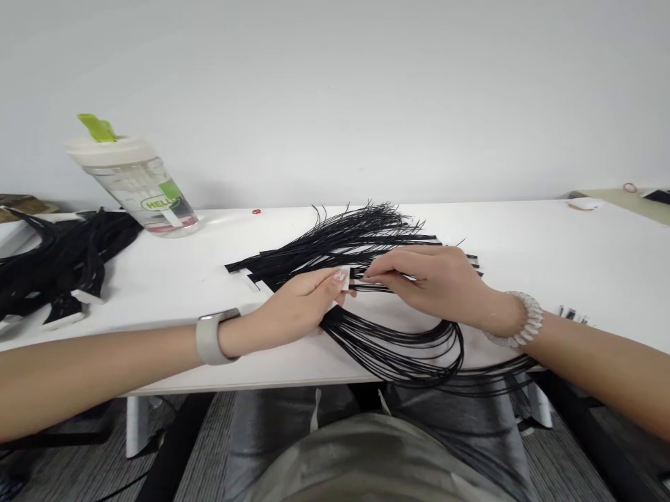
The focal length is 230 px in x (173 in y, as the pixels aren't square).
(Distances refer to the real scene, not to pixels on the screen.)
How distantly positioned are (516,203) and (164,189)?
65.5 cm

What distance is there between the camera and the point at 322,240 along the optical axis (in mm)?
354

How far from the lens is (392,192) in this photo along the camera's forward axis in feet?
4.381

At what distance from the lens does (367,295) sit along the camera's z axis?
0.276 meters

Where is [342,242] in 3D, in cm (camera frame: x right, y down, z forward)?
(1.3, -1.7, 35.0)

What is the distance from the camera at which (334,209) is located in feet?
1.603

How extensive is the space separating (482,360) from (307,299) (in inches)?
6.93

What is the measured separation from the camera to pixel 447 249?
175 millimetres

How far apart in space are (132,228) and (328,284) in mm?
411

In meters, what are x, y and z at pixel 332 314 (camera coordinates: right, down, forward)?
(-0.002, 0.078, 0.212)

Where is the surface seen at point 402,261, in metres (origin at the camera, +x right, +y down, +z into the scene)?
(0.051, 0.011, 0.170)

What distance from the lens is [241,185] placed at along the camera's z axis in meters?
1.283

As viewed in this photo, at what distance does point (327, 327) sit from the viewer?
0.683 feet

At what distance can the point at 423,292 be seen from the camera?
180mm

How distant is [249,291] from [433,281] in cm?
21.2

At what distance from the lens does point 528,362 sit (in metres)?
0.196

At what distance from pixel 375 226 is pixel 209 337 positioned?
0.303 m
